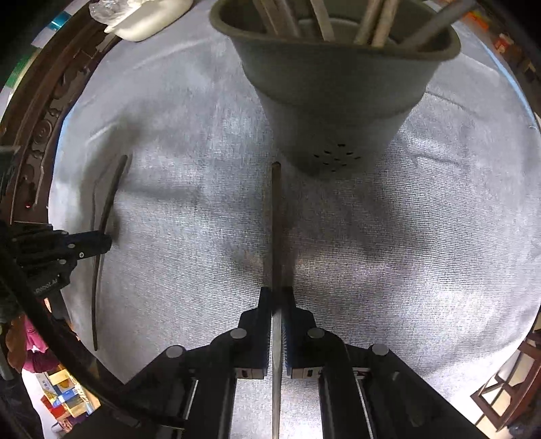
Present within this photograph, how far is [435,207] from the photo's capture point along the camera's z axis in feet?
0.34

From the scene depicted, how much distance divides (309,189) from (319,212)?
0.049 ft

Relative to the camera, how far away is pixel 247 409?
0.421ft

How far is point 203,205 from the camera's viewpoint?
13.6 centimetres

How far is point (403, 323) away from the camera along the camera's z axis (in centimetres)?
10.8

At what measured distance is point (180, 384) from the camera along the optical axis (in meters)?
0.06

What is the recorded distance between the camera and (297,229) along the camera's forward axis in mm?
123

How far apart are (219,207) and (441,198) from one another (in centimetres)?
15.2

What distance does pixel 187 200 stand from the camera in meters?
0.14

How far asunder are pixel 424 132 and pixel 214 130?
0.514 ft

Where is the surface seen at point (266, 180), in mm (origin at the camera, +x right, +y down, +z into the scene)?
(-4, -36, 128)

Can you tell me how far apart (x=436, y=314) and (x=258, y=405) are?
0.15m

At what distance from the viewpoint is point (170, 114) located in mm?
147

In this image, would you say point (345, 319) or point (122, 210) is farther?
point (122, 210)

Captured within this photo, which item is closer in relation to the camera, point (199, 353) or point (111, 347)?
point (199, 353)

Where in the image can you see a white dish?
(149,20)

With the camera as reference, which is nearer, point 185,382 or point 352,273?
point 185,382

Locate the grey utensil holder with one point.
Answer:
(335, 101)

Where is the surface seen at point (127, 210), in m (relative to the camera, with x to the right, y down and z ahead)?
(-0.130, -0.025, 0.151)
